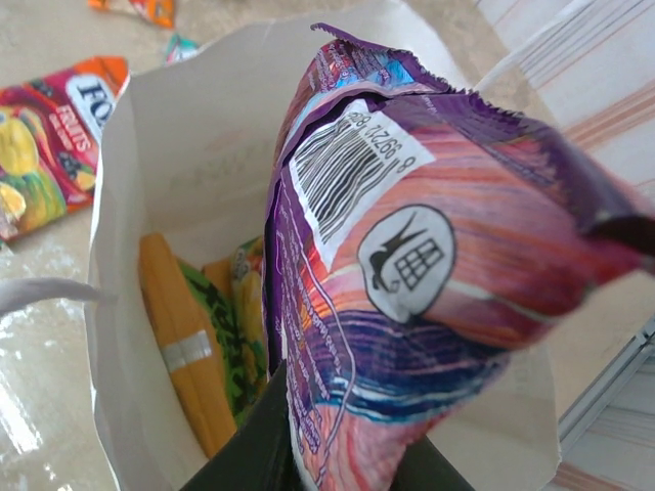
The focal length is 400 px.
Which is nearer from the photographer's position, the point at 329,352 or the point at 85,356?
the point at 329,352

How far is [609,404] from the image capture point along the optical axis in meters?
0.513

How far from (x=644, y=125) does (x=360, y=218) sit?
55.3 cm

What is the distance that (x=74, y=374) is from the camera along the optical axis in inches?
13.09

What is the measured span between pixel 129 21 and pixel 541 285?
1.578 feet

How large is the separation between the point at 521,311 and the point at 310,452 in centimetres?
4.0

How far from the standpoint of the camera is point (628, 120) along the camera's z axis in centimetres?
47.0

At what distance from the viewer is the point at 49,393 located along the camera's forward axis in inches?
12.82

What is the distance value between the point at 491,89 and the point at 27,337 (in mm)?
572

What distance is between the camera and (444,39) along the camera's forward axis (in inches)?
20.32

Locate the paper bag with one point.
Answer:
[184, 164]

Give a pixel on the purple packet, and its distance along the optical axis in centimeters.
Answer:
[409, 256], 5.5 centimeters

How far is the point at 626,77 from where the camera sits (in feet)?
1.476

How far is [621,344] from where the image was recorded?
0.494 m

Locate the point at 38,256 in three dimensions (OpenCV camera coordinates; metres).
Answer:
(-0.246, 0.011, 0.343)

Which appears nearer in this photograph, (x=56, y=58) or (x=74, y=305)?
(x=74, y=305)

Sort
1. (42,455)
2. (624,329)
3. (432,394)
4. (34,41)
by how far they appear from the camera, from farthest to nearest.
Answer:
(624,329)
(34,41)
(42,455)
(432,394)

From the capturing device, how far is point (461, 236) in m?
0.052

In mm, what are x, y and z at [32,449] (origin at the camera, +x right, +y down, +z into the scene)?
(-231, 163, 315)
